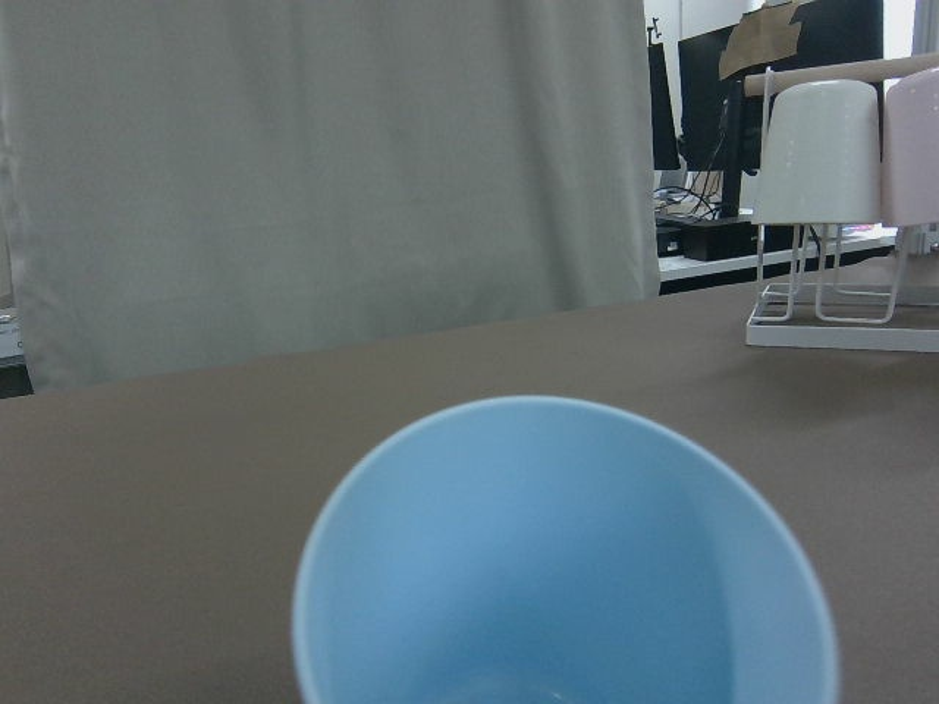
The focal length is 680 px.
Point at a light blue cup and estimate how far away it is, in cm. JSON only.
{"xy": [525, 549], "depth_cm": 17.7}
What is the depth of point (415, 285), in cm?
113.3
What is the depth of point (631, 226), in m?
1.186
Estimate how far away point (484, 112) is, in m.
1.100
